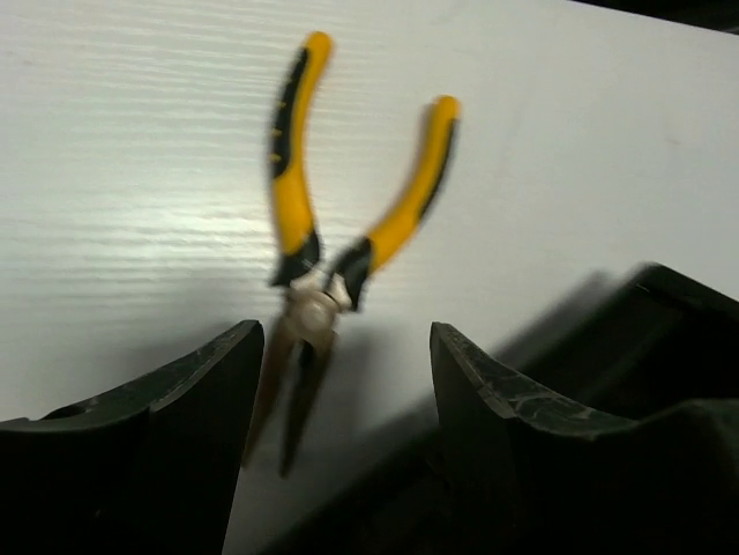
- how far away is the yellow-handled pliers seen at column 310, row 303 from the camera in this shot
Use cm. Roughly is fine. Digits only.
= 17
